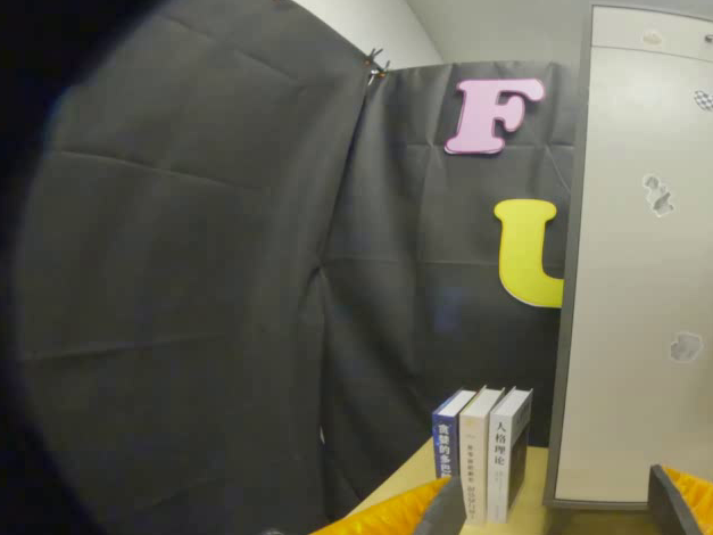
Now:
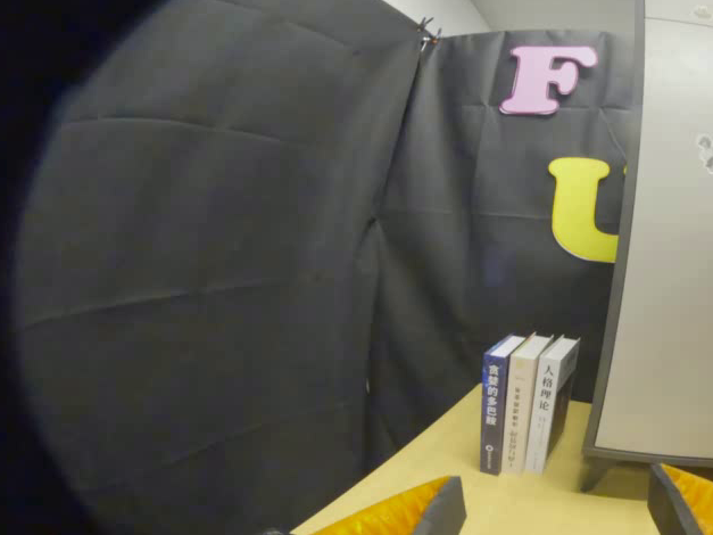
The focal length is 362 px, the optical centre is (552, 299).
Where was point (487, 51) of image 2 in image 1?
[433, 86]
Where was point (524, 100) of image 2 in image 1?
[469, 138]
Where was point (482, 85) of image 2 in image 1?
[427, 123]
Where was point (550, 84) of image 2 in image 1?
[496, 121]
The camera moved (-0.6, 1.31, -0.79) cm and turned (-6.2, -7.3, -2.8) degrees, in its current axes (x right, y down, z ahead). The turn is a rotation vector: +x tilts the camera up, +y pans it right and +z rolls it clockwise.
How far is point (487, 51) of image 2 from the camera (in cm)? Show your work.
Match in image 1: (433, 86)
Lens distortion: too large to triangulate
Depth ≈ 37.6 cm
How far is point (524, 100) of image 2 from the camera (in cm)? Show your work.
Match in image 1: (469, 138)
Lens distortion: too large to triangulate
Depth ≈ 38.3 cm
